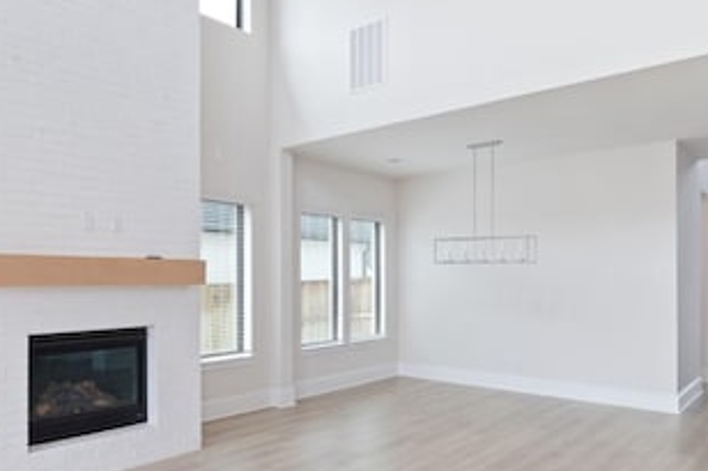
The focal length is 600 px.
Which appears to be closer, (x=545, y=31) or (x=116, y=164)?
(x=116, y=164)

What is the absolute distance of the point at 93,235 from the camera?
399 centimetres

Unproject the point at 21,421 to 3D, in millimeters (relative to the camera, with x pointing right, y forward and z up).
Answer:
(-2154, 3423, -1206)

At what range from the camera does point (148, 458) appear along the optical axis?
13.7 feet

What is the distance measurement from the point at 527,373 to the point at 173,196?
16.6 feet

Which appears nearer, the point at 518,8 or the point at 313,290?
the point at 518,8

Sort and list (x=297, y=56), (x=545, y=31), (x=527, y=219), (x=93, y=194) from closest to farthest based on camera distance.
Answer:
1. (x=93, y=194)
2. (x=545, y=31)
3. (x=297, y=56)
4. (x=527, y=219)

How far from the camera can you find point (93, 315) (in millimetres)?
3946

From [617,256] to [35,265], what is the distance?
6148 millimetres

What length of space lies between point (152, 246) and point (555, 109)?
357 cm

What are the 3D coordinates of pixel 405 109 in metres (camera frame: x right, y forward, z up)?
(0.38, 5.65, 1.11)

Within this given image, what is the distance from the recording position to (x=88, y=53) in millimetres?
4045

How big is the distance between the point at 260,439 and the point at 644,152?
16.8ft

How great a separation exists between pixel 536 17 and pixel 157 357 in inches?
153

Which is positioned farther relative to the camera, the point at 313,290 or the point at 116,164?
the point at 313,290

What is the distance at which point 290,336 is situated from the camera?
21.6 feet

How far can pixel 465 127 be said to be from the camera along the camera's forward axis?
19.9ft

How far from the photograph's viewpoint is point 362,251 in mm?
8286

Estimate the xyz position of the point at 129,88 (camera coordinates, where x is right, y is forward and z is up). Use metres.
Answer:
(-1.71, 4.32, 1.11)

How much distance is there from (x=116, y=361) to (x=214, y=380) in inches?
65.4

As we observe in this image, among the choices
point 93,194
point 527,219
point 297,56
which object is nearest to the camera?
point 93,194

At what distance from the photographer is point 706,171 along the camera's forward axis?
31.0 feet

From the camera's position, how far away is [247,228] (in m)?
6.30
